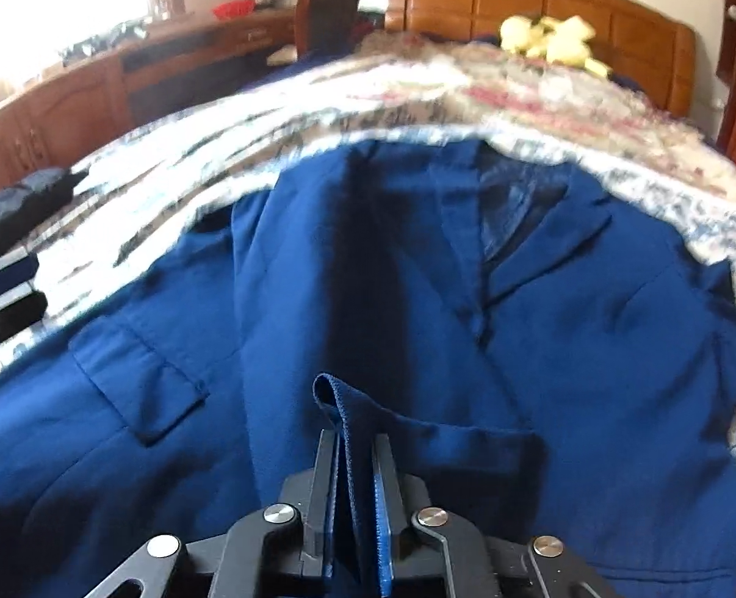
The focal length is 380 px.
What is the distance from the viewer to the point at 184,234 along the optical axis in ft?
1.019

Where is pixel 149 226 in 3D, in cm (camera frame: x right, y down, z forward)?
(-22.9, -8.4, 34.7)

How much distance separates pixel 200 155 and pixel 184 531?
51.2 centimetres

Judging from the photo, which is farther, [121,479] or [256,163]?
[256,163]

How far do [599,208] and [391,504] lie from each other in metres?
0.404

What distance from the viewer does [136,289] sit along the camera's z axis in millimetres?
248

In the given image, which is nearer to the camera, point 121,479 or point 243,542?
point 243,542

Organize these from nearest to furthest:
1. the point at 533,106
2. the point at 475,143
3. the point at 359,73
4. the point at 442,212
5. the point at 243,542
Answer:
1. the point at 243,542
2. the point at 442,212
3. the point at 475,143
4. the point at 533,106
5. the point at 359,73

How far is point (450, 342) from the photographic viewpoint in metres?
0.213

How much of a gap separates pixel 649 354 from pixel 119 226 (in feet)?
1.694

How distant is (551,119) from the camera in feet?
2.295

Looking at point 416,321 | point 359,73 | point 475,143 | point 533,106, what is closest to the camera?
point 416,321

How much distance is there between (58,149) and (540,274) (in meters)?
1.248

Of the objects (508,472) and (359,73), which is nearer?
(508,472)

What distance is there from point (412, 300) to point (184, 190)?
319 millimetres

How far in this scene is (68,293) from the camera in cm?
26.8

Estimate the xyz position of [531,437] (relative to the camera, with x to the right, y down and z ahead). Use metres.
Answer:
(0.081, 0.066, 0.163)

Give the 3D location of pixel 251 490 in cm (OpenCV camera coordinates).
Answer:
(-5.0, 8.1, 14.1)

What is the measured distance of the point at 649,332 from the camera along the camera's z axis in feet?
0.714

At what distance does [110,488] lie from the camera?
12.2 centimetres

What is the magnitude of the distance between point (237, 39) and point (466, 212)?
1560 millimetres

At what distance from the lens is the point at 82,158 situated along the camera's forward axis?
2.852ft

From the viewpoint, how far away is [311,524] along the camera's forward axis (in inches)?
2.74
